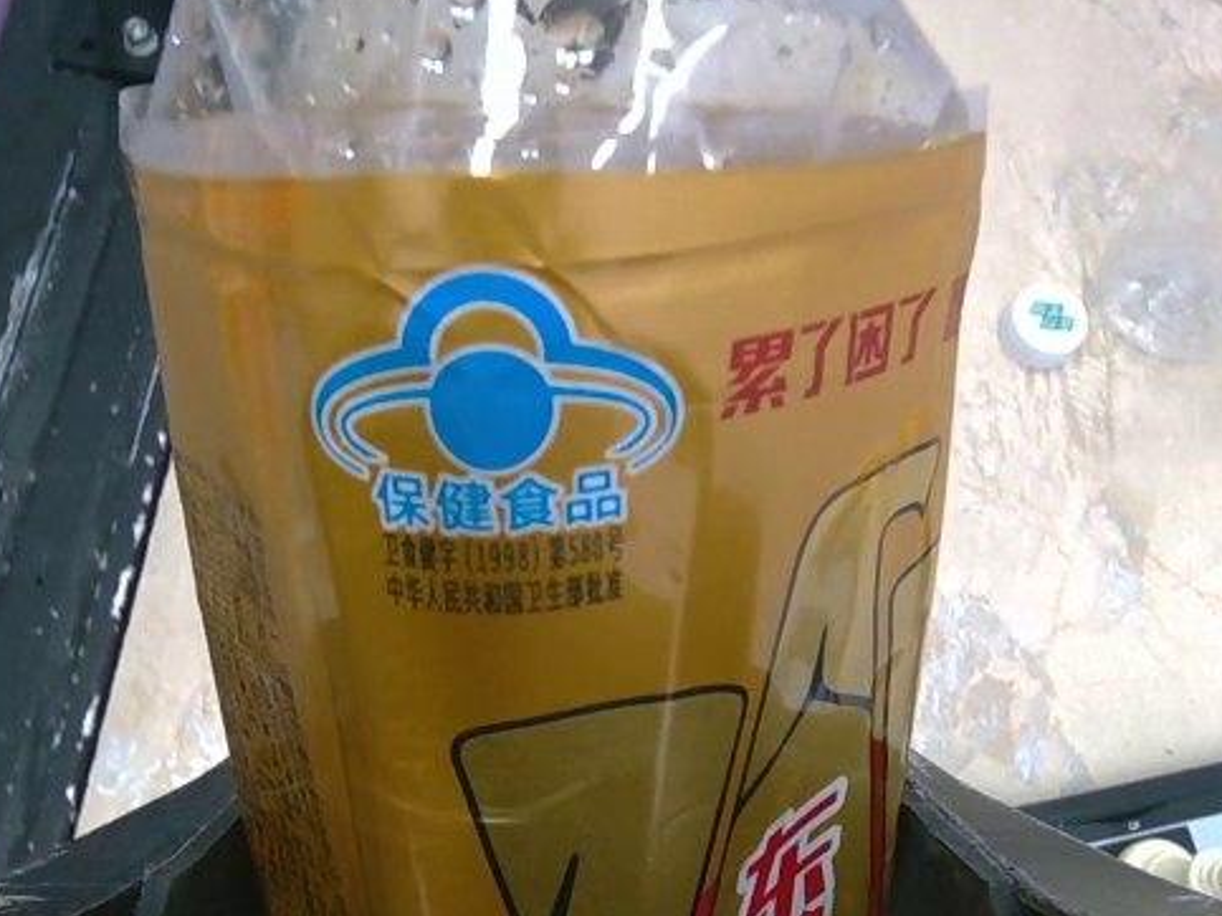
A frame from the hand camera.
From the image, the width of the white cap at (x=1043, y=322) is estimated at 4 centimeters.
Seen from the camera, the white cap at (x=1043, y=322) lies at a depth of 37 centimeters.
